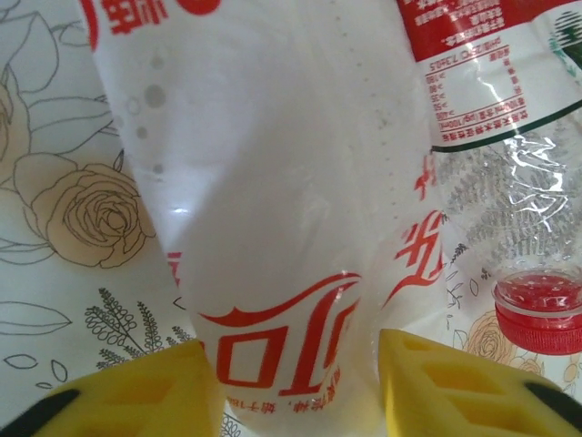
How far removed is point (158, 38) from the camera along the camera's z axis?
0.054 m

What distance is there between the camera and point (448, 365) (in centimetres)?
7.1

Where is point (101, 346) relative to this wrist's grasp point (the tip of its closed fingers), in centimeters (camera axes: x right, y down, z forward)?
(-5.4, 0.0, 0.1)

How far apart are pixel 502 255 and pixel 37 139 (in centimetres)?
18.1

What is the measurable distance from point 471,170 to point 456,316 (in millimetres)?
64

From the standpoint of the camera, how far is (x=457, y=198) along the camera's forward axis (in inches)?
5.76

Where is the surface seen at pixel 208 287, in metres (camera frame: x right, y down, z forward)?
(-0.016, 0.013, 0.067)

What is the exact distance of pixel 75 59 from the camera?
0.085 metres

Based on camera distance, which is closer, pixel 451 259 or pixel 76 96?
pixel 76 96

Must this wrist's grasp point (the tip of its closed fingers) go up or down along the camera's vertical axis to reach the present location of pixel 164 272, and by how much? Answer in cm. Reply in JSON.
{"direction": "up", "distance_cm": 1.9}

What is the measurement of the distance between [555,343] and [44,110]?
17.6 centimetres

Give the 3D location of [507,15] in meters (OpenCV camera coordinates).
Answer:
(0.053, -0.050, 0.087)

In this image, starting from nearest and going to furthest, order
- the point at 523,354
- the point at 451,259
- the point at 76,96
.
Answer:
the point at 76,96 → the point at 451,259 → the point at 523,354

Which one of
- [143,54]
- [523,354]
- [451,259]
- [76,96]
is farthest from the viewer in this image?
[523,354]

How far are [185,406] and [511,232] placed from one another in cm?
16.0

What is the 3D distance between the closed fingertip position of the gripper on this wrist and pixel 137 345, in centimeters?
4.6

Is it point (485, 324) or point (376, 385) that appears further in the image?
point (485, 324)

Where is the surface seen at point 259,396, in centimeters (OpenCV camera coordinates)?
(-0.7, 3.8, 7.6)

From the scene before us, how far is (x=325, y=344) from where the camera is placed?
0.076 meters

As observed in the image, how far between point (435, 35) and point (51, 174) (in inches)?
3.96

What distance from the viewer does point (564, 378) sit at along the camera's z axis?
0.662 ft

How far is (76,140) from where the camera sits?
0.087 meters

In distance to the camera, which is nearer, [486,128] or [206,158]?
[206,158]

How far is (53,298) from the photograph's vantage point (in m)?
0.089

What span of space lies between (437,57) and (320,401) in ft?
0.291

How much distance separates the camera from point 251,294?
6.8 cm

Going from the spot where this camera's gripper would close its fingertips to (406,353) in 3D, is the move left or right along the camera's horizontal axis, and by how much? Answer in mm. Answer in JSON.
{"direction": "right", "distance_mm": 23}
